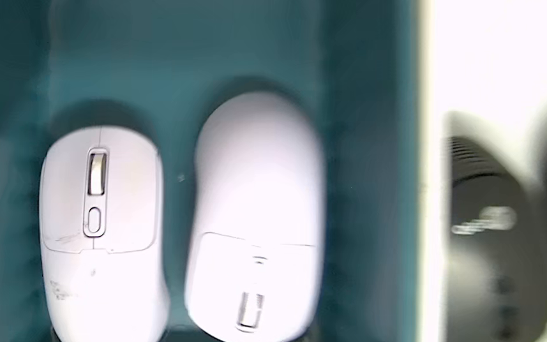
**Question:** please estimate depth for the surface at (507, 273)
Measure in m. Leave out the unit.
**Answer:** 0.217

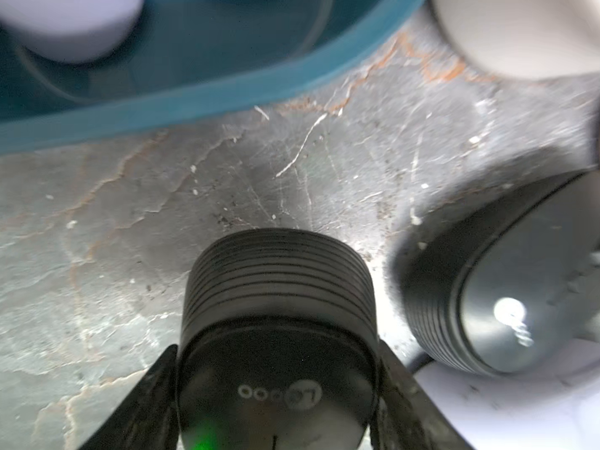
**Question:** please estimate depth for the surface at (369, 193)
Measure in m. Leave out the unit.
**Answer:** 0.130

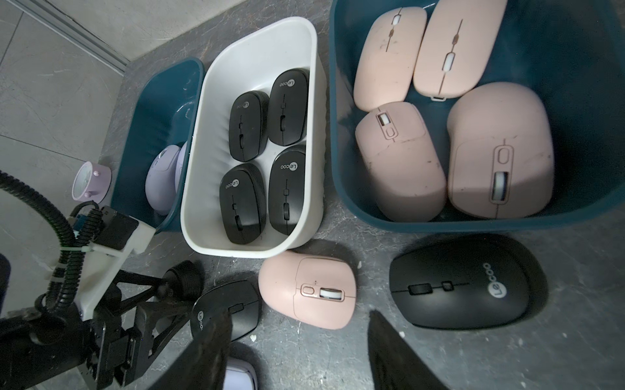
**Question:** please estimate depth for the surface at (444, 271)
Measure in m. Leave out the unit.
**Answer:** 0.161

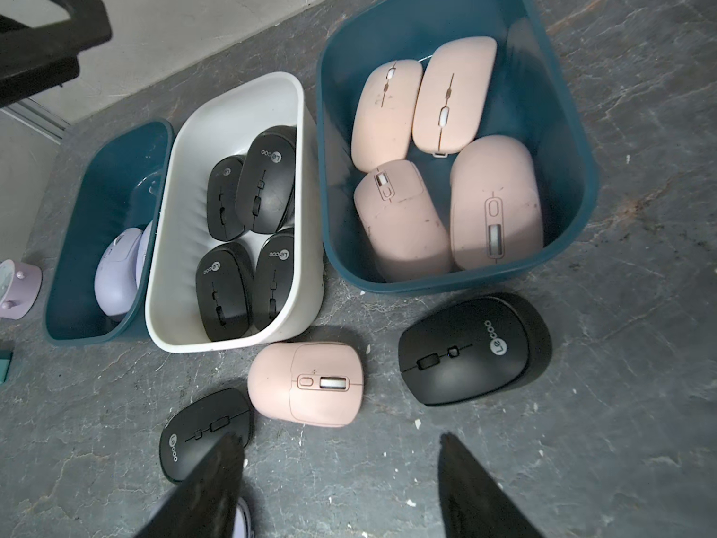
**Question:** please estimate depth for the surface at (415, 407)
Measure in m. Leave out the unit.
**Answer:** 0.238

